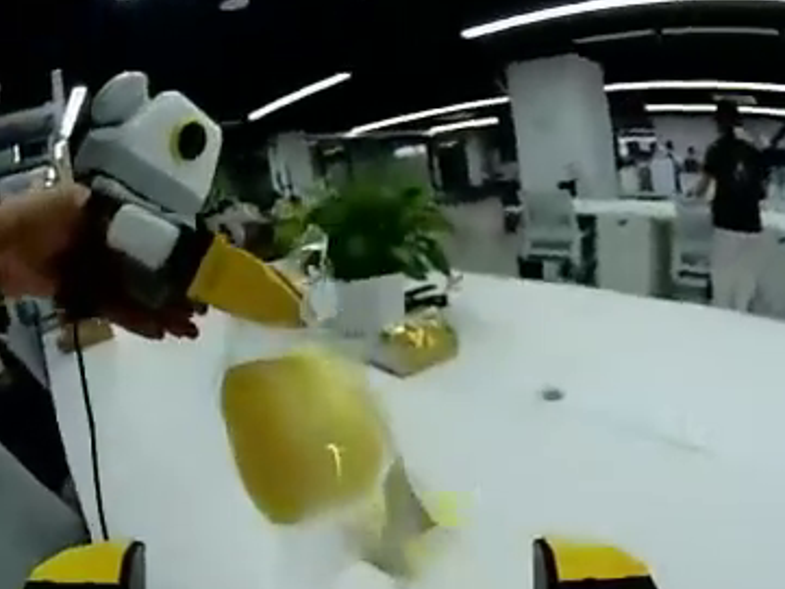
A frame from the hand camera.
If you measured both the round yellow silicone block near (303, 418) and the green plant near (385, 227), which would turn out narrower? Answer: The round yellow silicone block
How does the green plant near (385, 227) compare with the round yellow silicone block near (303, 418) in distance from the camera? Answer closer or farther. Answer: Farther
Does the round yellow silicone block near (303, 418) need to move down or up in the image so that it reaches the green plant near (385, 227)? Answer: Up
